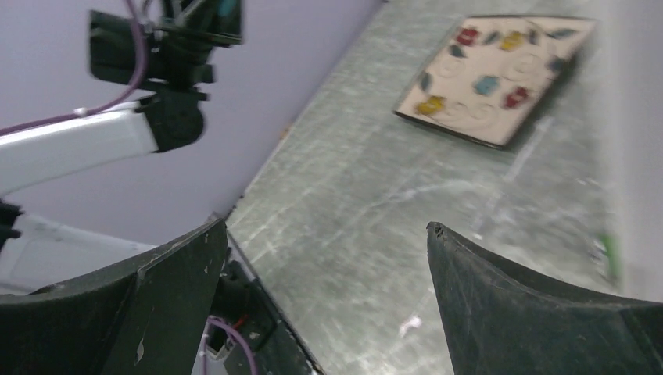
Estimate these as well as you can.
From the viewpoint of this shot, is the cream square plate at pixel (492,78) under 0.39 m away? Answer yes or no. no
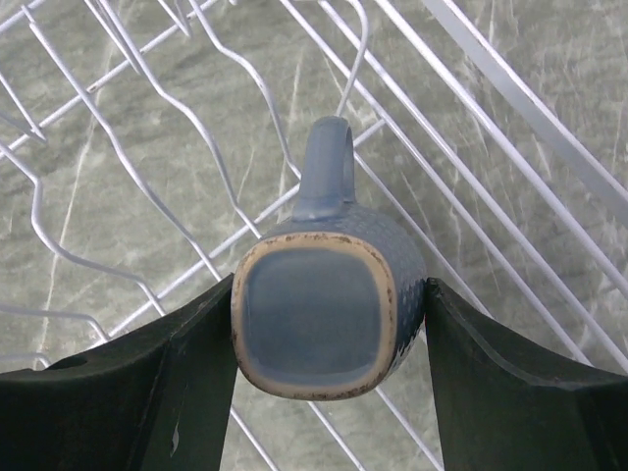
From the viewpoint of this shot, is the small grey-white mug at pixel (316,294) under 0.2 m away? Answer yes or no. yes
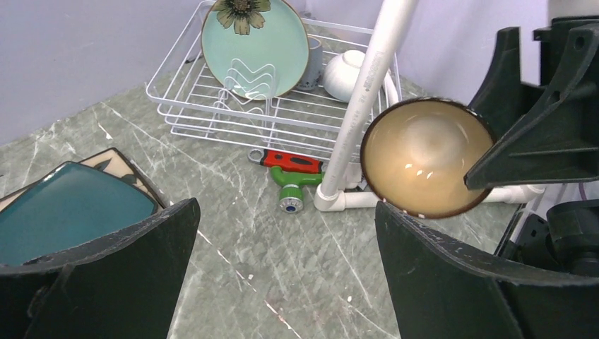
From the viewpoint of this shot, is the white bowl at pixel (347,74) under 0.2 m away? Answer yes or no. no
